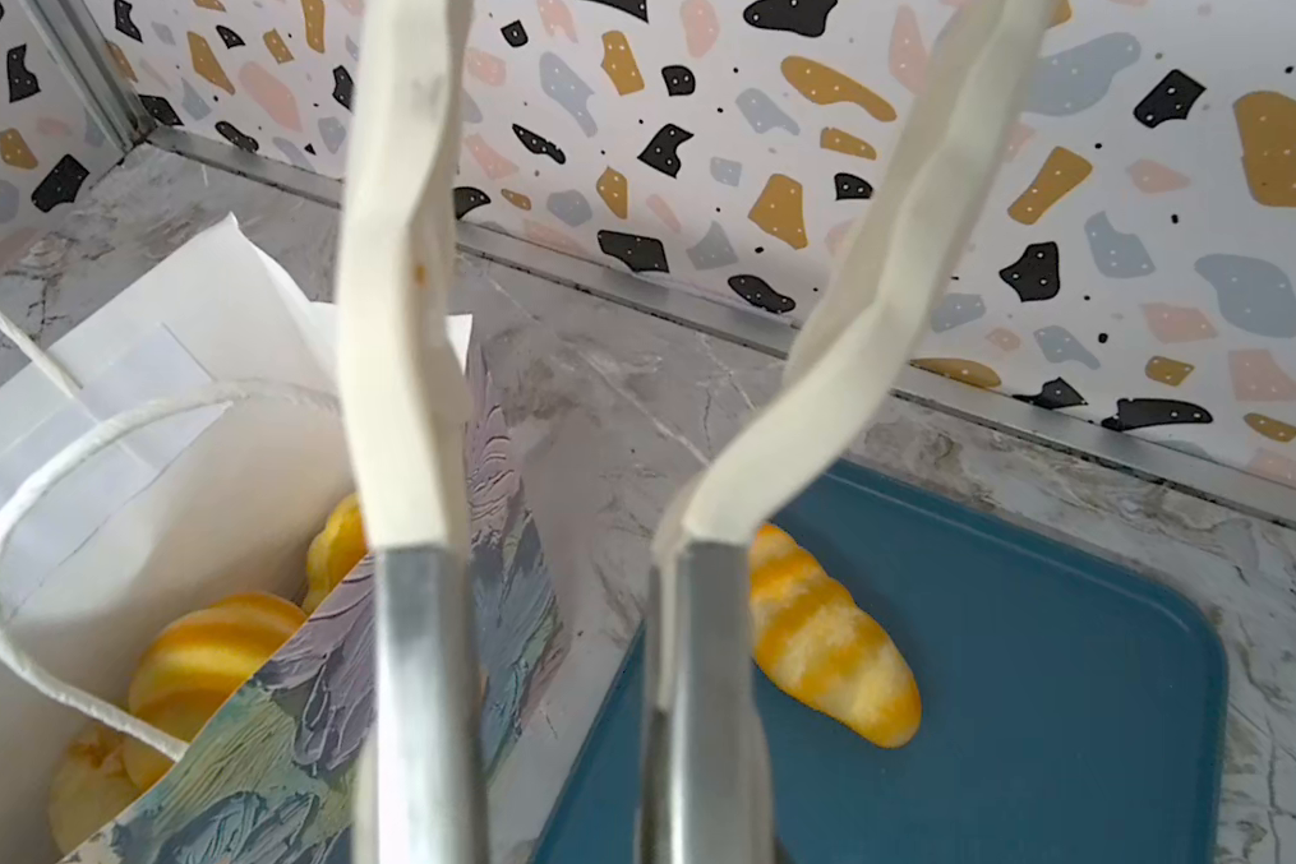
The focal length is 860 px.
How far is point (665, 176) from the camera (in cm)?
58.1
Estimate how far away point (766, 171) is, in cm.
53.8
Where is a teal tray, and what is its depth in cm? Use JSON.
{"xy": [1006, 850], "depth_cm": 39.4}
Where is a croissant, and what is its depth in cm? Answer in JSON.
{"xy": [828, 654], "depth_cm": 42.1}
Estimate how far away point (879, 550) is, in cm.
48.5
